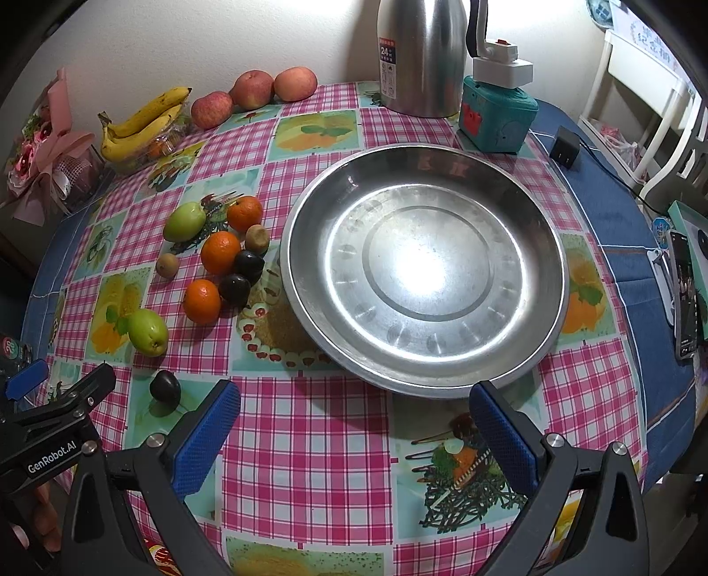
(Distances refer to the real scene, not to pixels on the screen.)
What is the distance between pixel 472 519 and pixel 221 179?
0.430m

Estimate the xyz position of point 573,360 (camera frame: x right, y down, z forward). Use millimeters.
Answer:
(189, 47, 173)

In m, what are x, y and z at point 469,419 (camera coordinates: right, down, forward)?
(0.081, 0.080, 0.166)

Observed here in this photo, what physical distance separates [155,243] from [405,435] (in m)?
0.342

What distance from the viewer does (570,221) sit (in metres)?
0.227

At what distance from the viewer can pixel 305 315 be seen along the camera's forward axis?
0.175 m

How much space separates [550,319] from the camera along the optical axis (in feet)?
0.535

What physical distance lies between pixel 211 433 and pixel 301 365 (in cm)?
11.9

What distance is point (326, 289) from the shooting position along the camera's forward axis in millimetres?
213

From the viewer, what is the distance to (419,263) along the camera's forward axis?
0.723 feet

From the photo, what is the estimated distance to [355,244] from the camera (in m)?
0.232

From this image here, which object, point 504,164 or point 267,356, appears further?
point 504,164

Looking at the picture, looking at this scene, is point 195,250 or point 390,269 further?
point 195,250

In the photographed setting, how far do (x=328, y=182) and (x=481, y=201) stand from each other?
0.493 ft

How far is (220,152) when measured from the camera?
318 mm

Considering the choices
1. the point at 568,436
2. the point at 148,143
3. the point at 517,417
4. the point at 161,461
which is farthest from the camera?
the point at 148,143

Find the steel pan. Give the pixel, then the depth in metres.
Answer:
(425, 270), 0.218 metres

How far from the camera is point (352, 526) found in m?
0.137
